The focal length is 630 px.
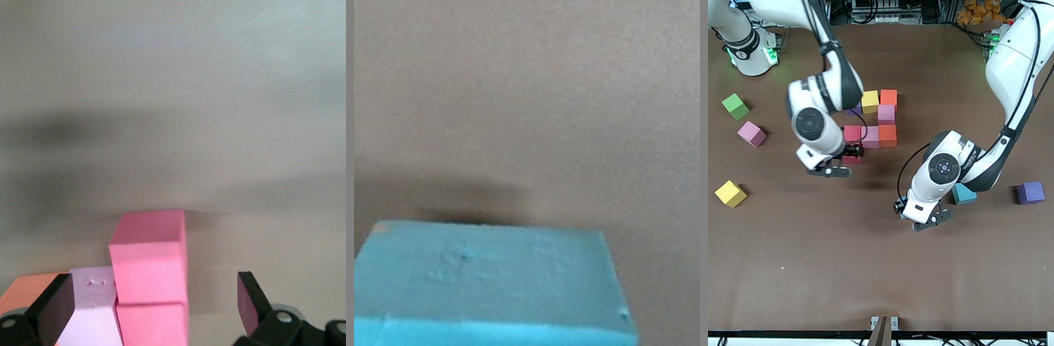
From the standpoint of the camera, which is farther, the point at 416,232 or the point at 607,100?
the point at 607,100

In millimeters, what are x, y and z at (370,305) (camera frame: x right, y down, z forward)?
(-31, 26, 126)

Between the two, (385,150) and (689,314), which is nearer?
(385,150)

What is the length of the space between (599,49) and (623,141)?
3.2 centimetres

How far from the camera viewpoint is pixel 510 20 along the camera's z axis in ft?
0.641

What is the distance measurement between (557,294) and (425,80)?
88 millimetres

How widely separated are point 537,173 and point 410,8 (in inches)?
2.62

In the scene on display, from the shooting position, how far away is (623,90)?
20.7 cm

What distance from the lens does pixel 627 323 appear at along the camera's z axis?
13.1cm

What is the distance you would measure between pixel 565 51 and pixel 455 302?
9.9 cm

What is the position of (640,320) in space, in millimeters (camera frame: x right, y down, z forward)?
(40, 52, 230)

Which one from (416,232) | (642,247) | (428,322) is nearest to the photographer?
(428,322)

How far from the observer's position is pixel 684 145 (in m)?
0.215

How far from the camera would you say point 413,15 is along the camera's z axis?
0.625 ft

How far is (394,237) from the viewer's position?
0.533 ft

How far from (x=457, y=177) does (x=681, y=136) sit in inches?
3.01

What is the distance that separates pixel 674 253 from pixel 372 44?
0.125 m

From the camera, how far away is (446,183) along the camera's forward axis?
0.675ft

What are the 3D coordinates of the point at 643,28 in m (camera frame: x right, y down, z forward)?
(0.038, -0.047, 0.203)

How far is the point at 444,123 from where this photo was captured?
0.201 m

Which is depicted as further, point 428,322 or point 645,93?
point 645,93

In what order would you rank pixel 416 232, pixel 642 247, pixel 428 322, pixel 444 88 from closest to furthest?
1. pixel 428 322
2. pixel 416 232
3. pixel 444 88
4. pixel 642 247

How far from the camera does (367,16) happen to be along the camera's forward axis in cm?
18.9
